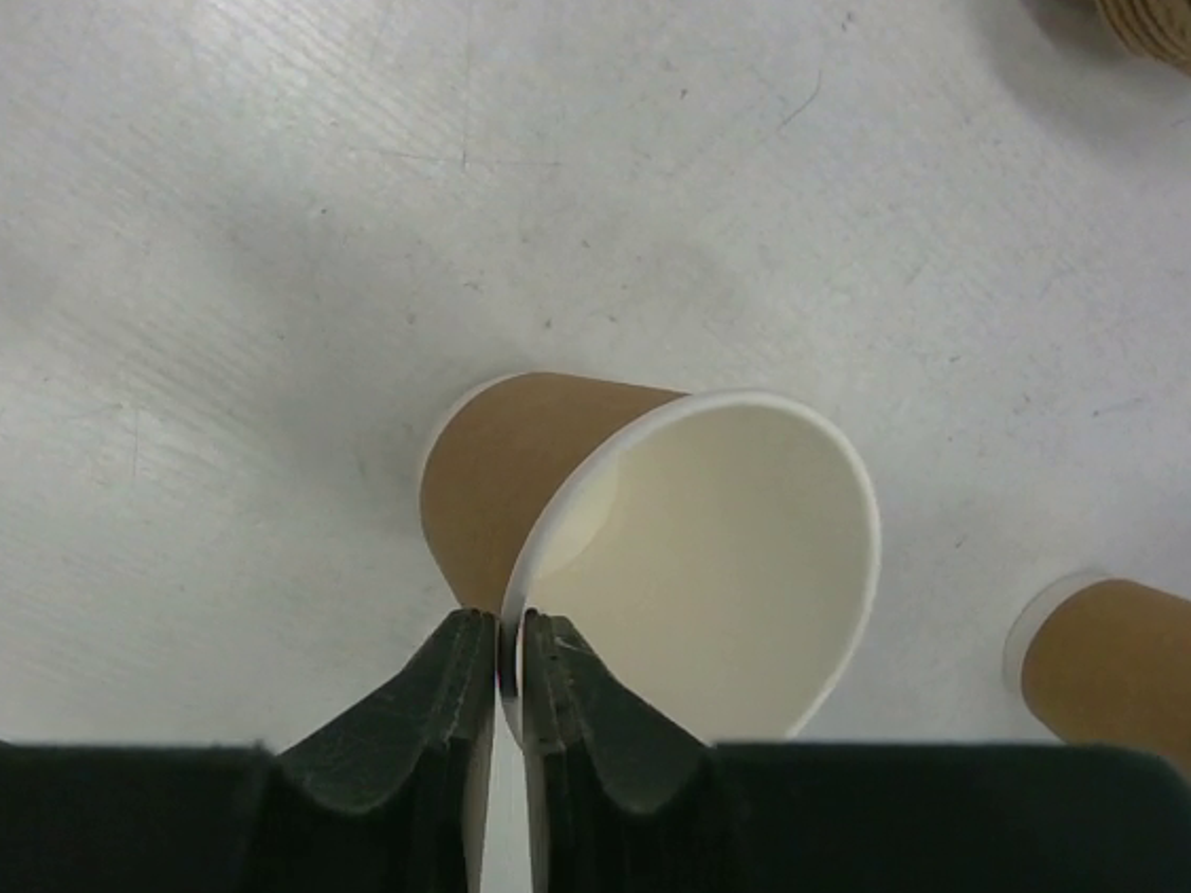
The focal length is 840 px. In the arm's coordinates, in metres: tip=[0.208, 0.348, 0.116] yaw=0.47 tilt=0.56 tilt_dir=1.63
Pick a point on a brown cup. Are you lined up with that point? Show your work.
Brown cup: at (1098, 648)
Going straight down, the gripper lands at: (493, 586)
Gap right in the image ≈ 0.246 m
Gap up in the image ≈ -0.092 m
Image right, in the arm's axes = (cos(yaw), sin(yaw)) = (cos(0.47), sin(0.47)) = (0.892, 0.453)
Image up, in the arm's axes = (-sin(yaw), cos(yaw)) = (-0.453, 0.892)
Move = gap right * image right + gap up * image up = 0.246 * (0.892, 0.453) + (-0.092) * (-0.453, 0.892) = (0.261, 0.029) m
Target = tip + move = (0.208, 0.348) + (0.261, 0.029) = (0.469, 0.377) m
Length of the move = sqrt(0.261^2 + 0.029^2) = 0.263 m
Lined up (within 0.02 m)? 0.263 >= 0.02, so no
